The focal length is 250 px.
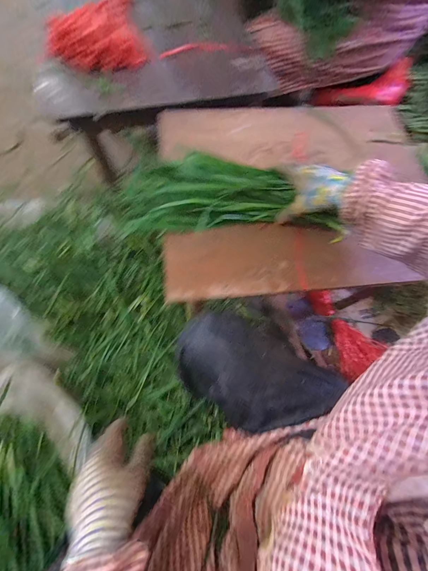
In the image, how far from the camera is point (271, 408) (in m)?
0.364

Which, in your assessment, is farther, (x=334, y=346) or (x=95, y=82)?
(x=334, y=346)

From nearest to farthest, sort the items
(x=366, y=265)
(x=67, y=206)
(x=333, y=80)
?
(x=366, y=265)
(x=333, y=80)
(x=67, y=206)

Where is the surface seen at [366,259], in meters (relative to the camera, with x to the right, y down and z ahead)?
(0.294, -0.050, 0.477)

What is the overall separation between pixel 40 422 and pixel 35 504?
0.159 m

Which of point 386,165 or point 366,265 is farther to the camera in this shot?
point 366,265

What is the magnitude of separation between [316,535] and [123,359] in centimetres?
62.4

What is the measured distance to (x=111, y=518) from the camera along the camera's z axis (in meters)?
0.259

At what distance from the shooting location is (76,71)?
57.1 centimetres

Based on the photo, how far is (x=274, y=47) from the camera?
2.327 feet

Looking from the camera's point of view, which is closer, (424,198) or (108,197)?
(424,198)

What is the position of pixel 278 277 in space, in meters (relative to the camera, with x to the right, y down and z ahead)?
(0.120, -0.014, 0.461)

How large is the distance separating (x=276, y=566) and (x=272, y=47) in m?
1.049

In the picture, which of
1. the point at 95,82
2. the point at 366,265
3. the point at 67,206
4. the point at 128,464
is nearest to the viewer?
the point at 128,464

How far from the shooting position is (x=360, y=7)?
2.013ft

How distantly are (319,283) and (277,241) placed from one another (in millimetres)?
113

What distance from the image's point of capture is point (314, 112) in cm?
59.3

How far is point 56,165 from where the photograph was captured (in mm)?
939

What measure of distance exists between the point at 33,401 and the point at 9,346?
0.155 meters

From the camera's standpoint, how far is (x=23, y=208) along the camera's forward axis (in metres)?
0.812

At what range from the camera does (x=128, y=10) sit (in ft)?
1.945

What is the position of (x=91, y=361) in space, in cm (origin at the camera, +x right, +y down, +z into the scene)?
(-34.3, 21.5, 69.5)

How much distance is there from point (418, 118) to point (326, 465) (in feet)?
4.126
